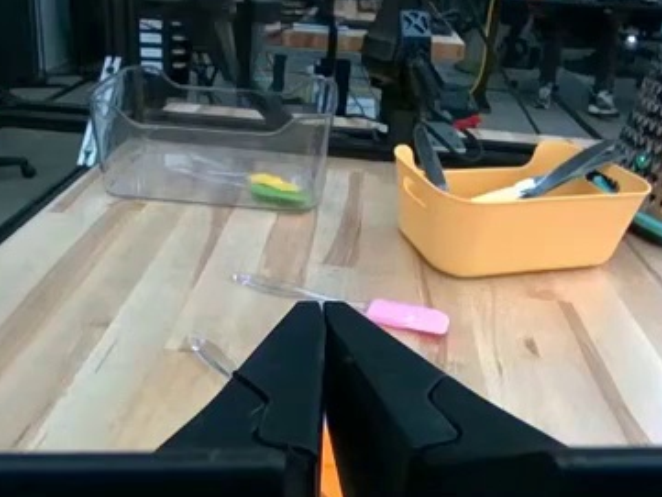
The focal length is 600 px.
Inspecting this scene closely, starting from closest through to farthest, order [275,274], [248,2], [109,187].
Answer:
[275,274] < [248,2] < [109,187]

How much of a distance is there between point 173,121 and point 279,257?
278mm

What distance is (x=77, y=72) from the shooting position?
13.290 feet

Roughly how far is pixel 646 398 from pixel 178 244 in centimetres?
37.6

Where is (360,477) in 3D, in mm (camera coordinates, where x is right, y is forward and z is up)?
(4, 83, -31)

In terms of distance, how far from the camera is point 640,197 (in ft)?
1.693

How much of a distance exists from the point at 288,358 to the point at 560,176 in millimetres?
500

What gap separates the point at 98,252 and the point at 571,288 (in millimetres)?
404

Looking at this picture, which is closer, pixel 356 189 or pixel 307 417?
pixel 307 417

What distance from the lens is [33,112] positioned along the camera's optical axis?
2.618ft

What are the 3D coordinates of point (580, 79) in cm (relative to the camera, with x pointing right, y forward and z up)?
(164.1, 407.8, 112.0)

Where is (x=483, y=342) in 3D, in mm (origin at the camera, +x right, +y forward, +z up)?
(108, 443, -67)

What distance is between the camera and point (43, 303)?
1.411 ft

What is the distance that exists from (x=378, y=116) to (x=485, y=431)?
28.95 inches

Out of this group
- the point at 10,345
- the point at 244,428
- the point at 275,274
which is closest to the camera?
the point at 244,428

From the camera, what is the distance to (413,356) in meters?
0.084

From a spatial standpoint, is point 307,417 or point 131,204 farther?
point 131,204

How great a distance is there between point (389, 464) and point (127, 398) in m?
0.319

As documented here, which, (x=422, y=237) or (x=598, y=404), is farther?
(x=422, y=237)

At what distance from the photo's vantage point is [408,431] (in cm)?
6.6

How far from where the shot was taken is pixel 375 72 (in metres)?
0.730

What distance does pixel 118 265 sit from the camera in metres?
0.488

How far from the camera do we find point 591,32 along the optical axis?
11.580 feet
